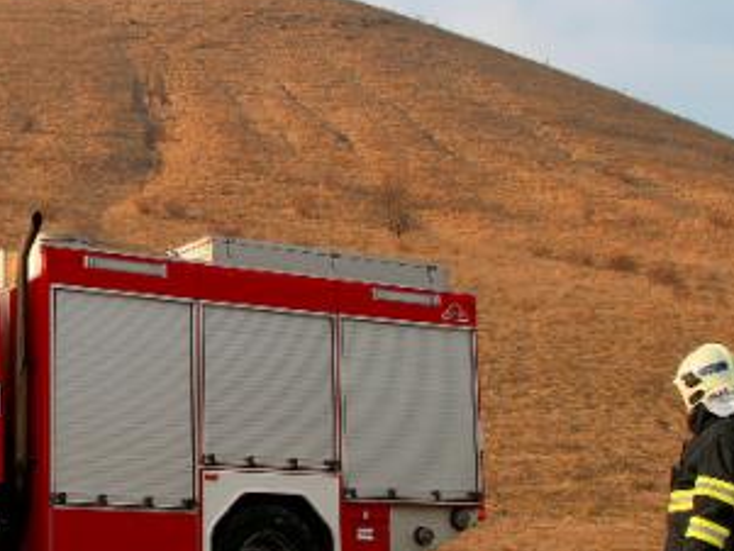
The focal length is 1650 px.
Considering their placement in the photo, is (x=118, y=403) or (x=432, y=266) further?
(x=432, y=266)

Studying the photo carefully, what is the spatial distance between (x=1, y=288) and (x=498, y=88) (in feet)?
170

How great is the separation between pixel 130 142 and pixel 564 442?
26.0 m

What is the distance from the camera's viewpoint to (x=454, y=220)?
42.9 meters

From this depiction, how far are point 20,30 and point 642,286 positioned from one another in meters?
35.1

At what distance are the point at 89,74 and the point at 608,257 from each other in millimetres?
24639

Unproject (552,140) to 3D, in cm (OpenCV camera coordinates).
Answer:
(612, -449, 5673)

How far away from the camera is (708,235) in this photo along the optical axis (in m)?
44.8

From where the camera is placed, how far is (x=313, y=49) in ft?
219

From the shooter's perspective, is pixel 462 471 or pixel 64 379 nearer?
pixel 64 379

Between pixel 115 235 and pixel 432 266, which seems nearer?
pixel 432 266

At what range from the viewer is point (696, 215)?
47.4 metres

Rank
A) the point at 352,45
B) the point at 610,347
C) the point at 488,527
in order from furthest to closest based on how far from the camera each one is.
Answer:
1. the point at 352,45
2. the point at 610,347
3. the point at 488,527

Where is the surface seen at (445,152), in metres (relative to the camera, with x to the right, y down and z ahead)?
(2.38, -3.82, 52.43)

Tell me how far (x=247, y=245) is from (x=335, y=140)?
38102 millimetres

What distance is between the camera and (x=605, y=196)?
48.2 m

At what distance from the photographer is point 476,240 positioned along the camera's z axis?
4084 centimetres

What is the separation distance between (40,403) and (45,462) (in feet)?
1.55

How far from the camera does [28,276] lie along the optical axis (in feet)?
43.1

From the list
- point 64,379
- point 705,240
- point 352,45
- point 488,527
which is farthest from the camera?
point 352,45

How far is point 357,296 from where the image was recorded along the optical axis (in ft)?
49.3

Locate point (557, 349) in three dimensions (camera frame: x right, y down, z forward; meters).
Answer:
(3.46, 1.38, 30.85)

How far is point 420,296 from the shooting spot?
51.0 feet
